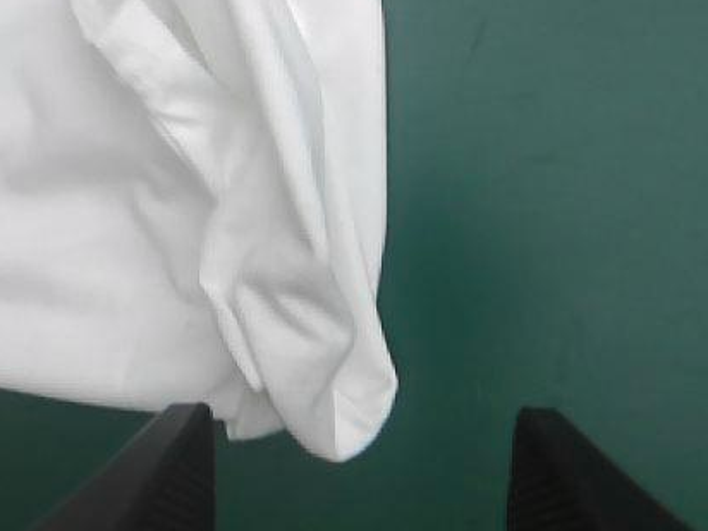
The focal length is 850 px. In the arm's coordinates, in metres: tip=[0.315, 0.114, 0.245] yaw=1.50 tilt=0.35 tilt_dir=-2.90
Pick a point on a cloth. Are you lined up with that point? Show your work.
Cloth: at (97, 90)
Spot straight below the gripper: (407, 330)
Offset right in the image ≈ -0.102 m
Offset up in the image ≈ 0.076 m
Image right, in the arm's axes = (cos(yaw), sin(yaw)) = (cos(1.50), sin(1.50)) = (0.071, 0.997)
Image up, in the arm's axes = (-sin(yaw), cos(yaw)) = (-0.997, 0.071)
Move = offset right × image right + offset up × image up = -0.102 × (0.071, 0.997) + 0.076 × (-0.997, 0.071) = (-0.083, -0.096) m
Goal = tip + move = (0.315, 0.114) + (-0.083, -0.096) = (0.232, 0.018) m
Length of the move = √((-0.083)² + (-0.096)²) = 0.127 m
Lined up (within 0.02 m)? 0.127 ≥ 0.02, so no
